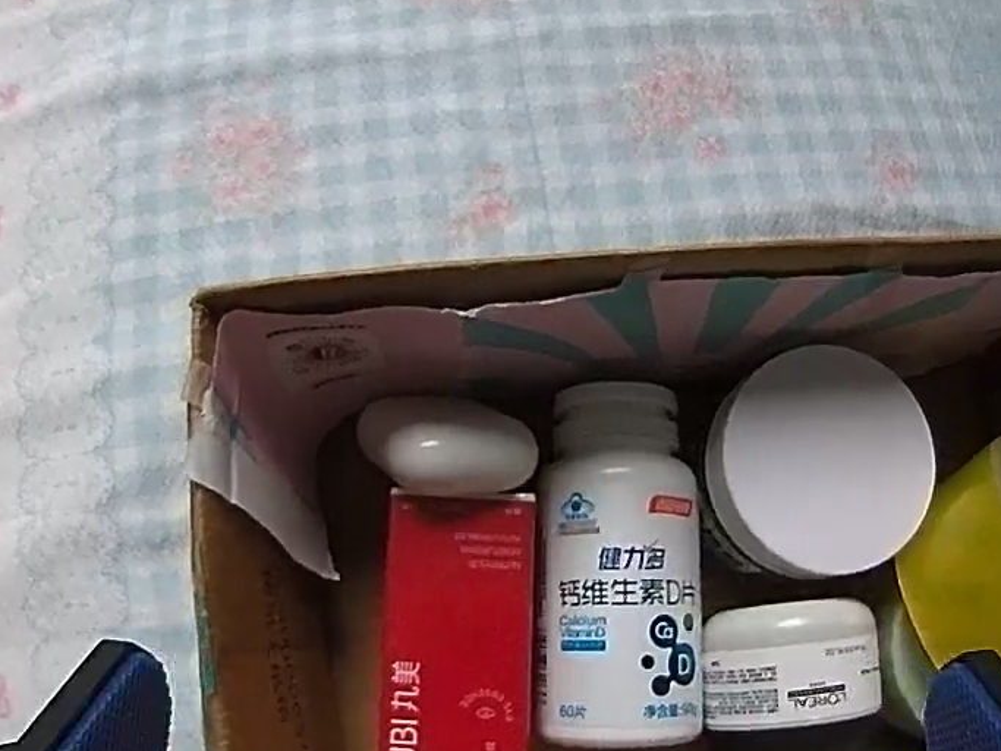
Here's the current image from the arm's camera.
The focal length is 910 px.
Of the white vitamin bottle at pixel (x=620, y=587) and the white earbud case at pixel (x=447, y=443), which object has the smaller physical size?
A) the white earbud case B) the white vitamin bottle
A)
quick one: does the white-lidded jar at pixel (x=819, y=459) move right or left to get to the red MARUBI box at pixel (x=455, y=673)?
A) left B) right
A)
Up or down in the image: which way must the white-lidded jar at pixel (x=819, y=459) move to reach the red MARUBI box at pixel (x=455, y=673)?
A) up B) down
B)
